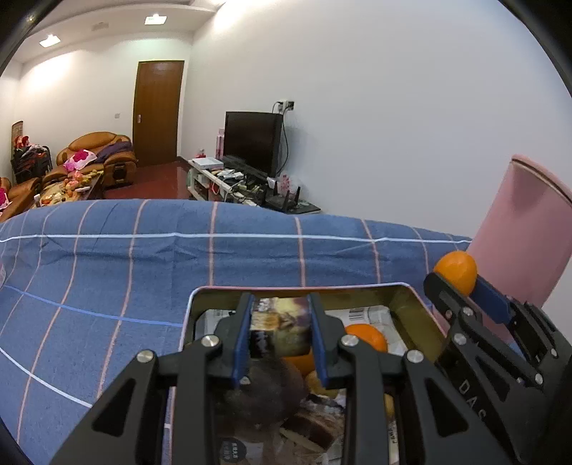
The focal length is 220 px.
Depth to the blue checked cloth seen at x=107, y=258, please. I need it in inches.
7.3
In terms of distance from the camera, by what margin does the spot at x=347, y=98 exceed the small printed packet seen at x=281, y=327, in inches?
35.0
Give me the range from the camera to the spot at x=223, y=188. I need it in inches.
59.5
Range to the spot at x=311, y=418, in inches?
3.7
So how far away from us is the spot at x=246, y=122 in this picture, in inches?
59.8
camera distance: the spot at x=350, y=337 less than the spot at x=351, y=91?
yes
